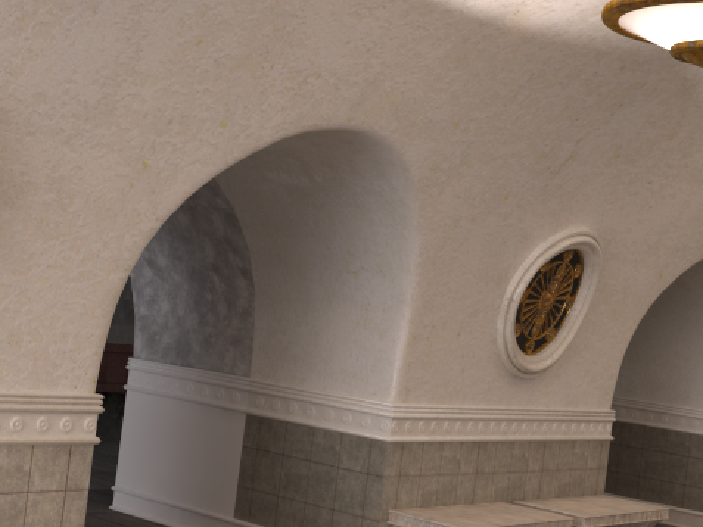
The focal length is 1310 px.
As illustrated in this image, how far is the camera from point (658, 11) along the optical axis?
5637 millimetres

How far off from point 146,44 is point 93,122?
45cm

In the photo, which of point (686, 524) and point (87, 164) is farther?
point (686, 524)

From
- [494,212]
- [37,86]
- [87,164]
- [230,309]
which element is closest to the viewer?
[37,86]

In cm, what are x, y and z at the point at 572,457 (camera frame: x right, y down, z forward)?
(181, 160, 1100)

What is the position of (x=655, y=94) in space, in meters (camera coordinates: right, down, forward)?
(2.01, -1.13, 8.99)

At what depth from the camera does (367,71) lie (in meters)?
7.13

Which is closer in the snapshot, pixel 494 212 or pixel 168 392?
pixel 494 212

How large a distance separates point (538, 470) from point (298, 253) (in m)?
2.83

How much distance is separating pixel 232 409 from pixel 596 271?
304 centimetres

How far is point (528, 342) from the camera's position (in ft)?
33.4

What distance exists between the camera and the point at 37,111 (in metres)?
5.84

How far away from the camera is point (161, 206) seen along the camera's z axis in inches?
265

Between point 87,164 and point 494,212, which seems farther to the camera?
point 494,212

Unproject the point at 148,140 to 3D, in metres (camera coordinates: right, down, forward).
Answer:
(-1.01, -0.61, 6.42)

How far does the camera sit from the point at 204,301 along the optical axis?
9.96 m

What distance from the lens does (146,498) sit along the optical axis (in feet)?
33.3

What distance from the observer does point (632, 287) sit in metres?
11.2

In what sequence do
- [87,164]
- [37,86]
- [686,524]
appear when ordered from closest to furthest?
[37,86] < [87,164] < [686,524]

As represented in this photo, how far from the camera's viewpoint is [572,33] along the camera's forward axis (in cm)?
778

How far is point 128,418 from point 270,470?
5.00 feet

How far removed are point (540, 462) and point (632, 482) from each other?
401 cm

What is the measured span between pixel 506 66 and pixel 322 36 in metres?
1.54
